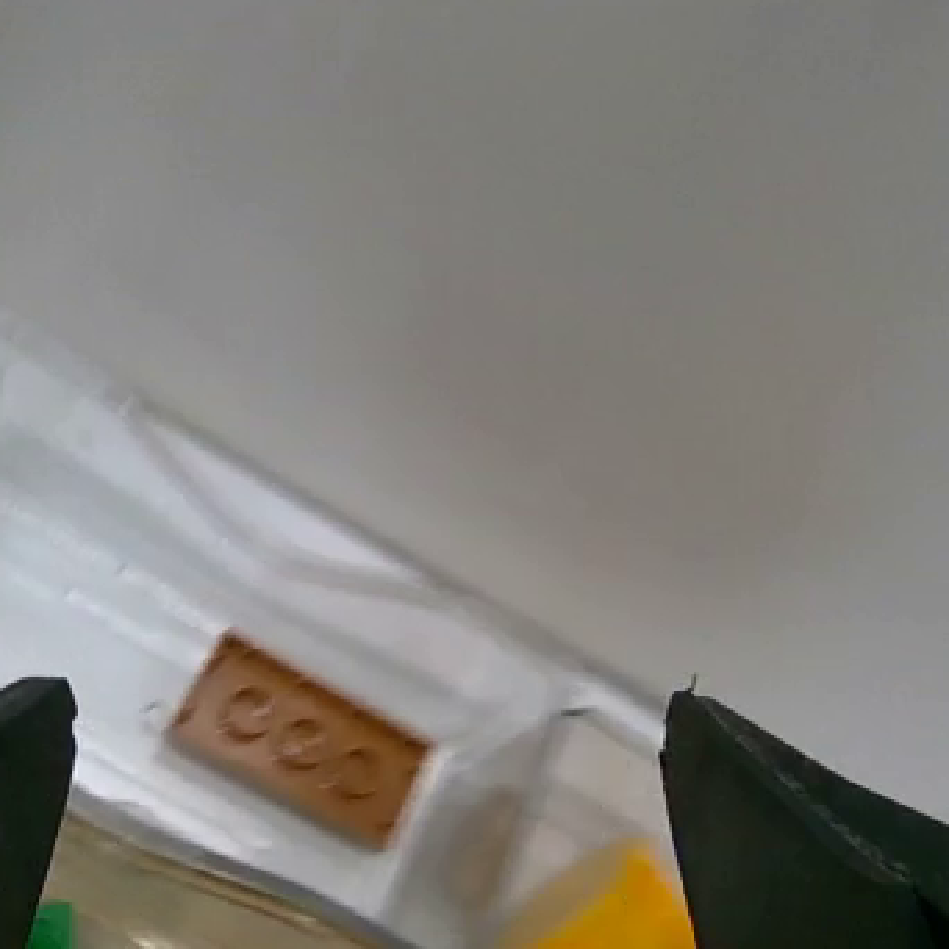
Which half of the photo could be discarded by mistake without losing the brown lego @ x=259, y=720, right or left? Right.
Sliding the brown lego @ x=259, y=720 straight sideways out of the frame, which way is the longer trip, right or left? Right.
